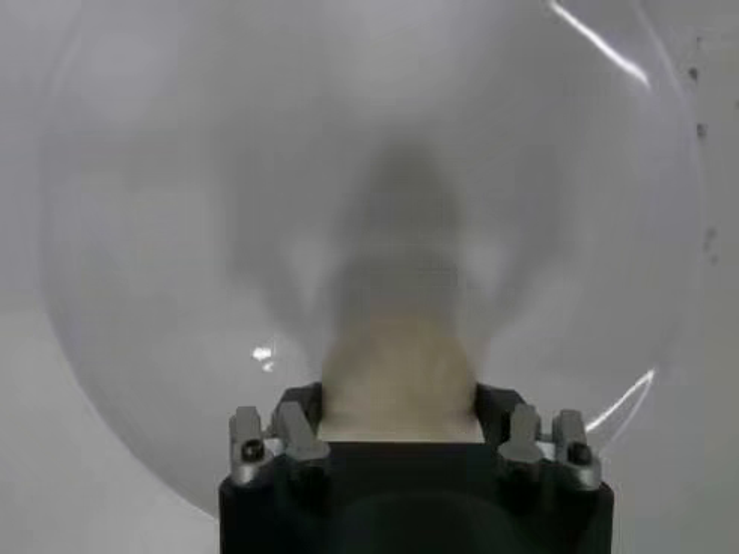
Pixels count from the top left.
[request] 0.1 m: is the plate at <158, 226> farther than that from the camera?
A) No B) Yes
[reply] B) Yes
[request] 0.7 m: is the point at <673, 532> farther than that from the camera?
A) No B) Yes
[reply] A) No
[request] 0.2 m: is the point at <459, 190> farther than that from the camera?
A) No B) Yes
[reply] B) Yes
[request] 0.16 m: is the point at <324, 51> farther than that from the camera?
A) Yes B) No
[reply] A) Yes
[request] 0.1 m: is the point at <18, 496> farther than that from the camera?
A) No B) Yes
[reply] B) Yes
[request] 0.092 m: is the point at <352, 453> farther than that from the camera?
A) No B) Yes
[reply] B) Yes
